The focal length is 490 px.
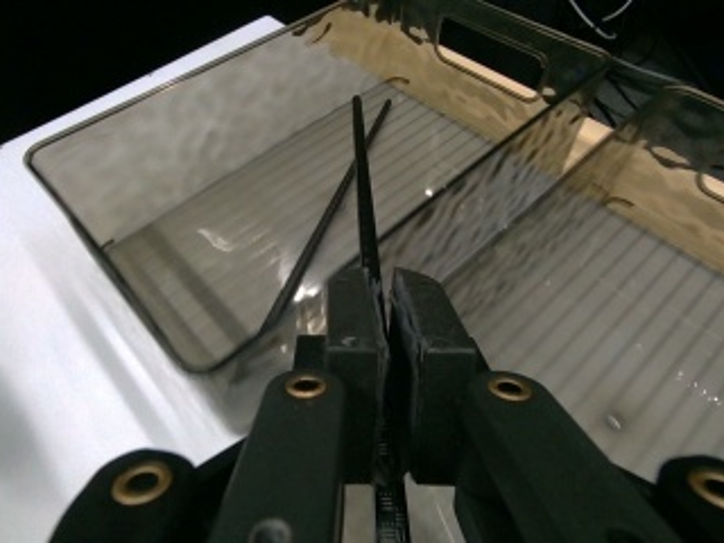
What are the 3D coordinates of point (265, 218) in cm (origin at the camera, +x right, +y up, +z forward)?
(-5.9, 3.2, 29.5)

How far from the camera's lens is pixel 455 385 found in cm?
7.4

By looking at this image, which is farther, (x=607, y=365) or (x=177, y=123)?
(x=177, y=123)

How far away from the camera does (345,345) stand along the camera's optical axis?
7.7 centimetres

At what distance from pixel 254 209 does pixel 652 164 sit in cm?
22.6

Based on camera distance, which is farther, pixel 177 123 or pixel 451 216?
pixel 177 123

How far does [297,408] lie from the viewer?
0.07m

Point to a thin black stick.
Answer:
(365, 222)

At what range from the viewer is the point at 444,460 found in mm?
76

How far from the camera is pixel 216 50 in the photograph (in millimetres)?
405

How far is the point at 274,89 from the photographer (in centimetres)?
30.6

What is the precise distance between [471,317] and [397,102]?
184mm

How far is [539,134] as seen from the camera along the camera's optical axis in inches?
9.70

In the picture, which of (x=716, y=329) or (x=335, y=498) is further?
(x=716, y=329)

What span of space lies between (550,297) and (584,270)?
0.03 m

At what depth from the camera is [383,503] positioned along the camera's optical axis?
0.08 meters

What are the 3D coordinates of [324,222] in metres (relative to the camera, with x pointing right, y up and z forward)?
(-0.023, 0.029, 0.292)

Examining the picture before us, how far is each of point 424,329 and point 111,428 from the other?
0.667 ft
